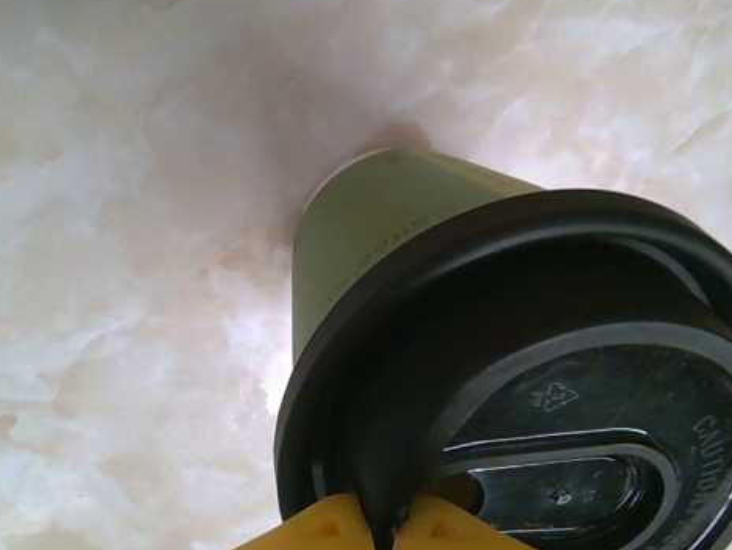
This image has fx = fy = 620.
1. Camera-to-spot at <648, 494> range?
10.0cm
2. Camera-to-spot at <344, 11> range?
17.8cm
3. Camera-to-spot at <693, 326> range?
8.0cm
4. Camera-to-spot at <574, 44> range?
19.4cm
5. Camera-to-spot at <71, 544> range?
22.3cm
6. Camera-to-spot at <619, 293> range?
8.1cm
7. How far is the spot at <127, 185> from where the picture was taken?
18.3cm
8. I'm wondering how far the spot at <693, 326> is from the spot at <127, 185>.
15.7cm
